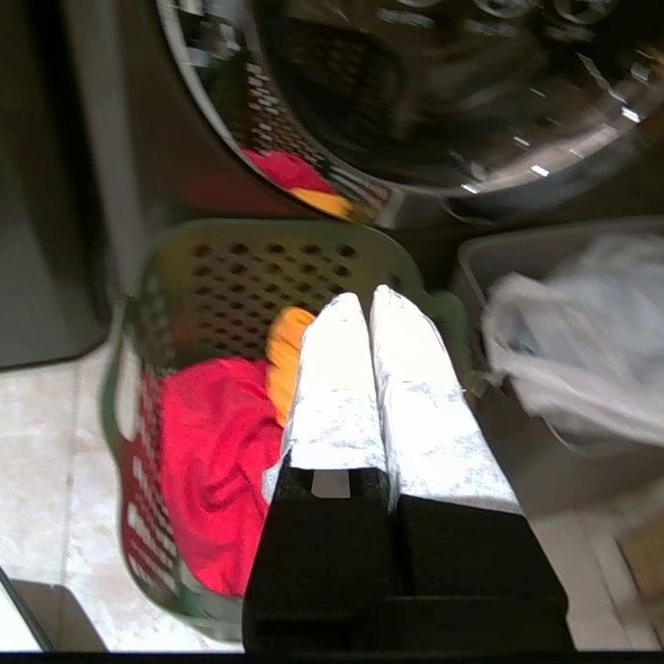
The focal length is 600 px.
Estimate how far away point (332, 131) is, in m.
0.545
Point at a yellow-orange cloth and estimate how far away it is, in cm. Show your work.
Location: (284, 339)
Edge pixels: (272, 400), (296, 307)
Size in pixels = sqrt((296 - 272)^2 + (400 - 307)^2) = 96 px
Actual size: about 11.2 cm
Distance from the camera = focal length * actual size / size in pixels = 600 * 11.2 / 96 = 70.0 cm
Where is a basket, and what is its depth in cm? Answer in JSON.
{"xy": [235, 268], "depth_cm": 65.3}
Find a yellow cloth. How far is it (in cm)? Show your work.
Location: (329, 204)
Edge pixels: (291, 190), (351, 211)
Size in pixels = sqrt((351 - 291)^2 + (211 - 190)^2) = 64 px
Actual size: about 6.7 cm
Distance from the camera = focal length * actual size / size in pixels = 600 * 6.7 / 64 = 62.8 cm
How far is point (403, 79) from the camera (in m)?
0.524
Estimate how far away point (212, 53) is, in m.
0.465
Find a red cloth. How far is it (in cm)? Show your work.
Location: (292, 173)
Edge pixels: (247, 155), (336, 190)
Size in pixels = sqrt((336 - 247)^2 + (190 - 155)^2) = 96 px
Actual size: about 9.4 cm
Distance from the camera = focal length * actual size / size in pixels = 600 * 9.4 / 96 = 58.8 cm
